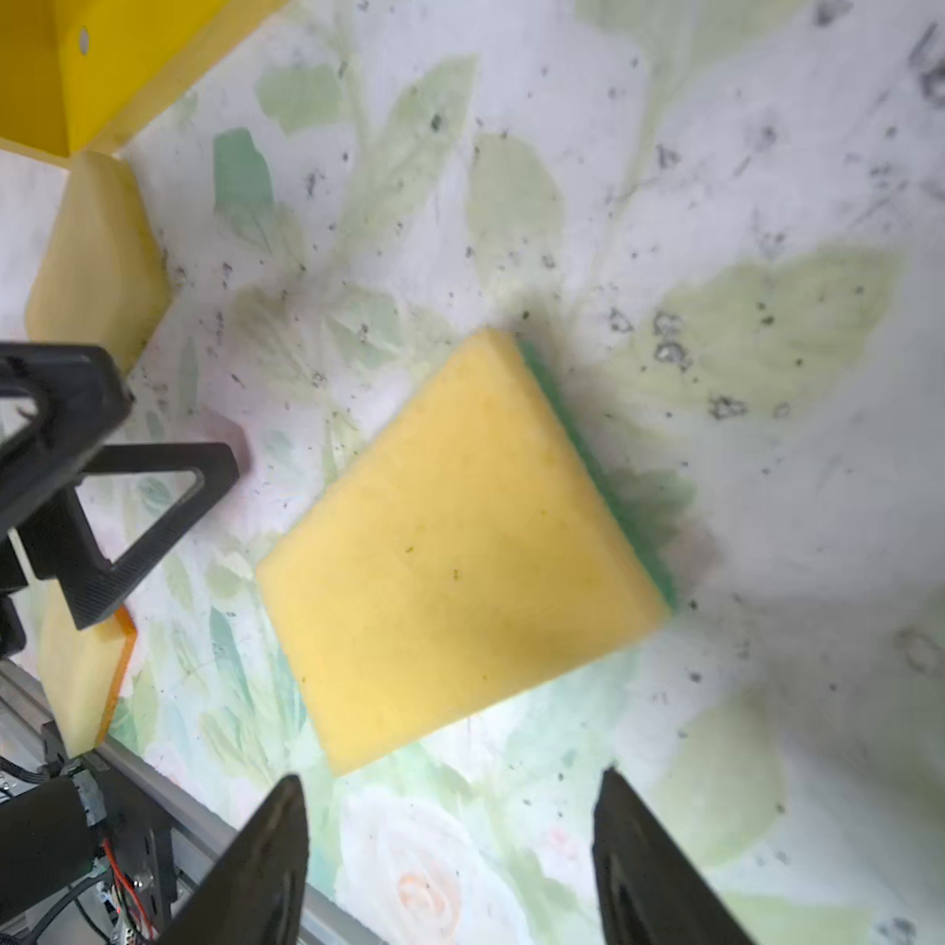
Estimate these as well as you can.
Prompt: Required end-effector translation to the sponge at pixel (461, 556) in mm?
Response: right: 4 mm, up: 21 mm and forward: 43 mm

